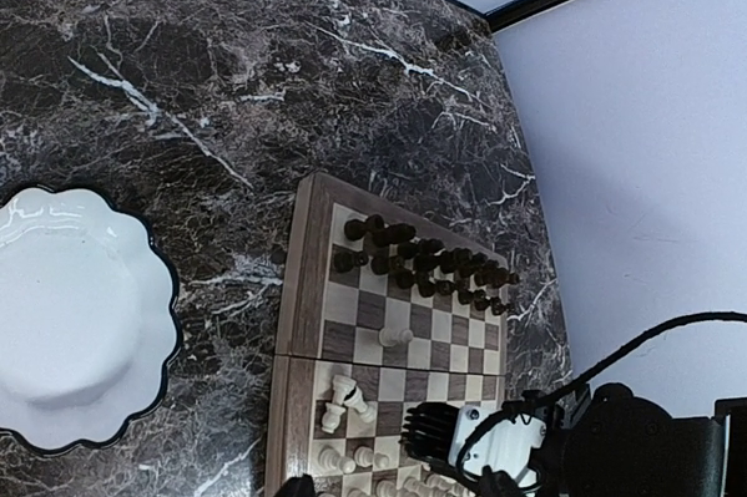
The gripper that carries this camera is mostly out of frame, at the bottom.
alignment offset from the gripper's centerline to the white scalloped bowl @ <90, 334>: 17.6 centimeters to the left, then 3.2 centimeters down
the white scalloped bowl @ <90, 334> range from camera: 20.6 centimeters
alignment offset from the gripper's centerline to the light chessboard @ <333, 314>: 4.4 centimeters to the left, then 7.4 centimeters down
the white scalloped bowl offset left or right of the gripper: 17.6 centimeters to the left
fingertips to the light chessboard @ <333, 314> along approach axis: 21.2 centimeters
